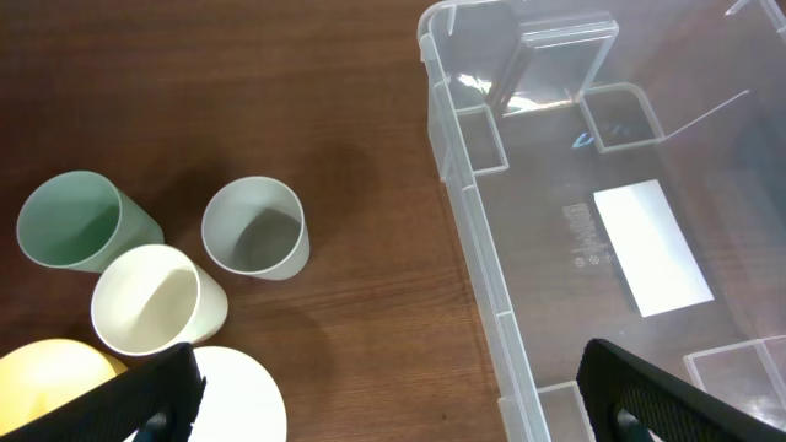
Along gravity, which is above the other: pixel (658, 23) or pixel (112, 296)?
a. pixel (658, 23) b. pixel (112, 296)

a

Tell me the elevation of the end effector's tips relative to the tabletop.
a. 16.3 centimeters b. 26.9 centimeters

b

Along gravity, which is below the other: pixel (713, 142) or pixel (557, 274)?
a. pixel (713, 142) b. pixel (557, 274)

b

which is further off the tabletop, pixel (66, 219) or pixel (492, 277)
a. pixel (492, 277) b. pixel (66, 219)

a

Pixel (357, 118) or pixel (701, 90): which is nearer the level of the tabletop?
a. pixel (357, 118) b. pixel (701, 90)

a

